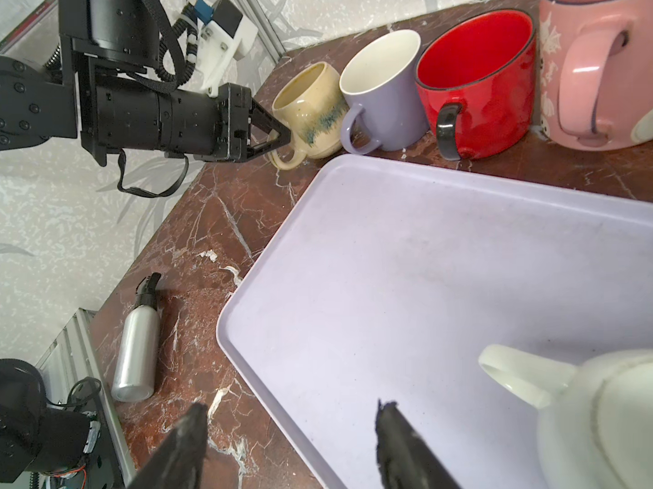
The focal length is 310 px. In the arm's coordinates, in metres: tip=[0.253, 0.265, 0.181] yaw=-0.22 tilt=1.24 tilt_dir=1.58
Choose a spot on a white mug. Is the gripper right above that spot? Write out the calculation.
White mug: at (640, 430)
Where the gripper would land: (425, 470)
Gap right in the image ≈ 0.092 m
Gap up in the image ≈ -0.004 m
Image right, in the arm's axes = (cos(yaw), sin(yaw)) = (cos(-0.22), sin(-0.22)) = (0.976, -0.218)
Image up, in the arm's axes = (-sin(yaw), cos(yaw)) = (0.218, 0.976)
Move = gap right × image right + gap up × image up = 0.092 × (0.976, -0.218) + (-0.004) × (0.218, 0.976) = (0.089, -0.024) m
Goal = tip + move = (0.253, 0.265) + (0.089, -0.024) = (0.342, 0.241) m
Length of the move = √(0.089² + (-0.024)²) = 0.092 m
Lined up (within 0.02 m)? 0.092 ≥ 0.02, so no
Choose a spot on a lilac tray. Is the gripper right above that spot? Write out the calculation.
Lilac tray: at (428, 275)
Where the gripper would land: (425, 470)
Gap right in the image ≈ 0.042 m
Gap up in the image ≈ 0.128 m
Image right, in the arm's axes = (cos(yaw), sin(yaw)) = (cos(-0.22), sin(-0.22)) = (0.976, -0.218)
Image up, in the arm's axes = (-sin(yaw), cos(yaw)) = (0.218, 0.976)
Move = gap right × image right + gap up × image up = 0.042 × (0.976, -0.218) + 0.128 × (0.218, 0.976) = (0.069, 0.116) m
Goal = tip + move = (0.253, 0.265) + (0.069, 0.116) = (0.322, 0.381) m
Length of the move = √(0.069² + 0.116²) = 0.135 m
Lined up (within 0.02 m)? 0.135 ≥ 0.02, so no
